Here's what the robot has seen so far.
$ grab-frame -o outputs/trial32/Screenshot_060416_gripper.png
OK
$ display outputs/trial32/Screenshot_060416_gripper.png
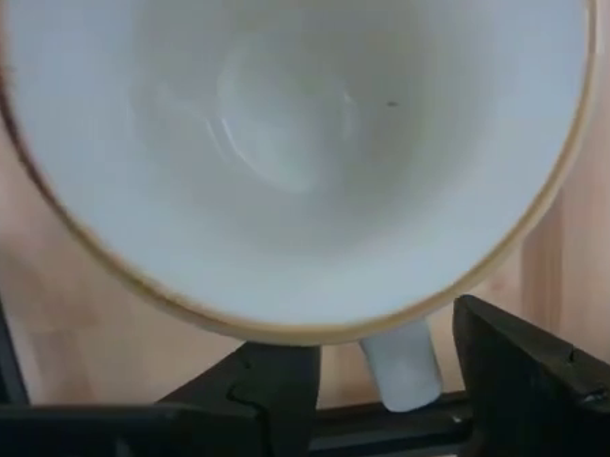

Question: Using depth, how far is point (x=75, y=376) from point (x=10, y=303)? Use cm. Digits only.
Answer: 4.3

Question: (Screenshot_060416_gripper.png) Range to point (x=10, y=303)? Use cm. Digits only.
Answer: 20.6

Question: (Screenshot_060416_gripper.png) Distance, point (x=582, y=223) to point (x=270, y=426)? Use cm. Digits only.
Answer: 18.8

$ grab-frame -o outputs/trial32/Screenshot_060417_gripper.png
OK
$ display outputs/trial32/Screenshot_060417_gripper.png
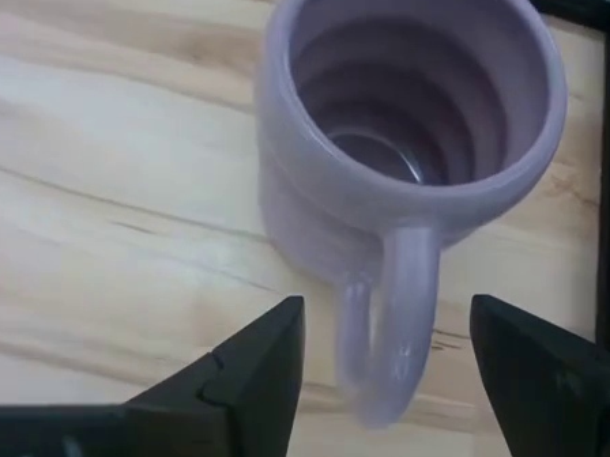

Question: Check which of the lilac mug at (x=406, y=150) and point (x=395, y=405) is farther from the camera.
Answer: lilac mug at (x=406, y=150)

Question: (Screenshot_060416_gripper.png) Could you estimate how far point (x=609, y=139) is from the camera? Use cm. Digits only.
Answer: 18.4

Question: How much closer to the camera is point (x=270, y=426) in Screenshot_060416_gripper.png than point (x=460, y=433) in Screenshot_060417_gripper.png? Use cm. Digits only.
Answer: 12.4

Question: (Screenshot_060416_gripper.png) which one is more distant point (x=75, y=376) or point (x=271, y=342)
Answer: point (x=75, y=376)

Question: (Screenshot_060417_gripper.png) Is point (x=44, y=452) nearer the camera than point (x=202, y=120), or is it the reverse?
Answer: point (x=44, y=452)

